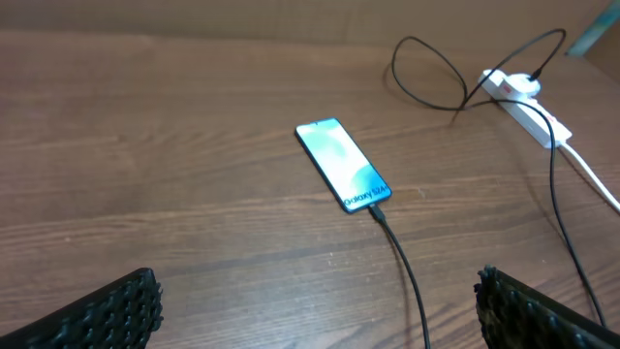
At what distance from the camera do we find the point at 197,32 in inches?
23.20

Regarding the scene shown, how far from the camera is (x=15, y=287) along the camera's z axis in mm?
281

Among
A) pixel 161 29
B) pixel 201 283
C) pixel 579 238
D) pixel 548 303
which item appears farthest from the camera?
pixel 161 29

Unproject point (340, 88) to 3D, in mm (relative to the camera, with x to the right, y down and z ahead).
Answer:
(54, -155, 566)

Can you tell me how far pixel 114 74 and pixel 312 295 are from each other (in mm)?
438

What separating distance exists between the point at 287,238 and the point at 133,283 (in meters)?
0.284

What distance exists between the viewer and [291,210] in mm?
385

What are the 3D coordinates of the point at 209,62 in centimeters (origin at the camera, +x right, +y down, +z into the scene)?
(-17.4, -19.5, 54.1)

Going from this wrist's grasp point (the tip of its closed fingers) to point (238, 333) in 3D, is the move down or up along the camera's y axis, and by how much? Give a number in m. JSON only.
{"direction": "down", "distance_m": 0.114}

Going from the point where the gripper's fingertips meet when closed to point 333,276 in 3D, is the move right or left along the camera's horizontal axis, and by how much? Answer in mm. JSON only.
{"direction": "right", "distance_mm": 26}

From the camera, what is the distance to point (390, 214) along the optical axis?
41.0 centimetres

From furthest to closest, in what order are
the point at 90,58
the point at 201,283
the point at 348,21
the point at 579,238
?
the point at 348,21 > the point at 90,58 > the point at 579,238 > the point at 201,283

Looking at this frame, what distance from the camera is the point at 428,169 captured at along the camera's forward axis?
0.477 meters

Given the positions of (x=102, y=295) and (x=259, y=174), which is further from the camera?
(x=259, y=174)

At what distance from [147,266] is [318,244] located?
18.0 cm

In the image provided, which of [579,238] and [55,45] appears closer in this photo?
[579,238]

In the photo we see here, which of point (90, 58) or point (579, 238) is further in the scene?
point (90, 58)

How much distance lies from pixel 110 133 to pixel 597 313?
644 millimetres

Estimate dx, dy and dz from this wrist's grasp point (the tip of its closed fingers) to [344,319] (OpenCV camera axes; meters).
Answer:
(0.035, 0.112, 0.222)

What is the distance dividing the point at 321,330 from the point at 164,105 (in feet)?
1.211

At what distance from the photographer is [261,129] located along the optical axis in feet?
1.516

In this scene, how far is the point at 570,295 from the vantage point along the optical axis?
0.385 metres

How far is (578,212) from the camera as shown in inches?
18.91

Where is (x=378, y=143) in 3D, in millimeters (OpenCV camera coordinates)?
(105, -49, 490)

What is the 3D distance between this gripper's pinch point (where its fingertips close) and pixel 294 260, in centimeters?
25.9

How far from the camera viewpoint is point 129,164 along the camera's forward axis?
0.382 m

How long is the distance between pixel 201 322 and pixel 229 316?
2.5cm
